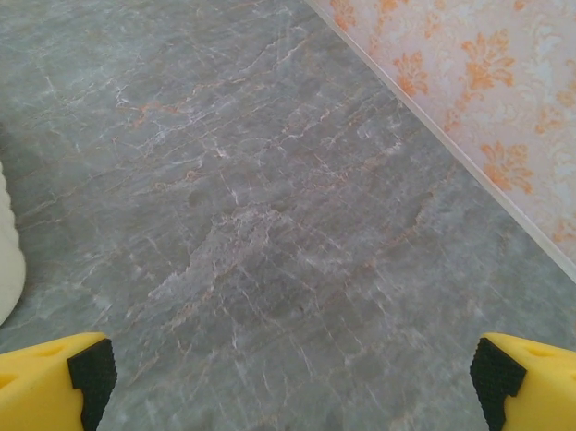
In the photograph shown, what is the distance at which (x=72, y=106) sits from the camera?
291mm

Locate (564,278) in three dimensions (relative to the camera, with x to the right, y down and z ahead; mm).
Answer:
(182, 41, 233)

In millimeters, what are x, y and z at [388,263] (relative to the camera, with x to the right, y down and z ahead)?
(65, 31, 231)

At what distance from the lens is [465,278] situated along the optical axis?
0.750ft

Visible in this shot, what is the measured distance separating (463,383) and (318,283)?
96mm

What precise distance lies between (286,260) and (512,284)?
0.479ft

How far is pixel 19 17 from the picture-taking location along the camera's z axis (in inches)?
13.91

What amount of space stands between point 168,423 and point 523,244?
0.805 ft

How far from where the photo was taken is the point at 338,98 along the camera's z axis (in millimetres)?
317

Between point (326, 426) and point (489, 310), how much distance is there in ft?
0.40

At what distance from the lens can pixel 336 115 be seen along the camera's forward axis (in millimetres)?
304

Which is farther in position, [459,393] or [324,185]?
[324,185]

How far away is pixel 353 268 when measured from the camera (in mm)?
228

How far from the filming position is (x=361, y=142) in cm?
28.9

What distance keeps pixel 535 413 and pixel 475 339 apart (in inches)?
6.02

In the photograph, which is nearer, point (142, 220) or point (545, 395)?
point (545, 395)

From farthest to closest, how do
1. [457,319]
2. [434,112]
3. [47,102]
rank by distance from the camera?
[434,112] > [47,102] > [457,319]

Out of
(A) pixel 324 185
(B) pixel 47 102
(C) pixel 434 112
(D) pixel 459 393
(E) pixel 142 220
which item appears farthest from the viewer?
(C) pixel 434 112

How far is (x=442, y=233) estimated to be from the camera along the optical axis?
9.71 inches

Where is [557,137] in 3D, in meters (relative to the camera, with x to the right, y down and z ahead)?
(0.202, -0.058, 0.265)

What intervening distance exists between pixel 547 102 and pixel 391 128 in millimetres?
114

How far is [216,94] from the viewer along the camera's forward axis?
30.9 cm

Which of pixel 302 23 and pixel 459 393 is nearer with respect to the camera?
pixel 459 393
